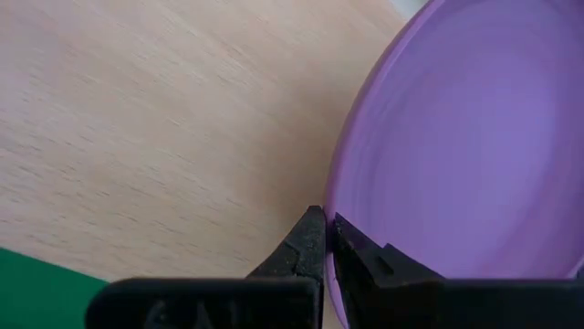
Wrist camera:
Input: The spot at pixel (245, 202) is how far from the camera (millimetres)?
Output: approximately 128 millimetres
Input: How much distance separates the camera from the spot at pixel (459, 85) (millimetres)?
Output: approximately 130 millimetres
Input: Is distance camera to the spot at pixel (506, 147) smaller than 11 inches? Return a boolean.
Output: true
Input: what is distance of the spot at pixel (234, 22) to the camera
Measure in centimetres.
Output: approximately 13 centimetres
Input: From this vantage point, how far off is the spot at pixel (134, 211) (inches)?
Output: approximately 4 inches
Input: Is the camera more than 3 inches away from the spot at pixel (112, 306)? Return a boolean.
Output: false
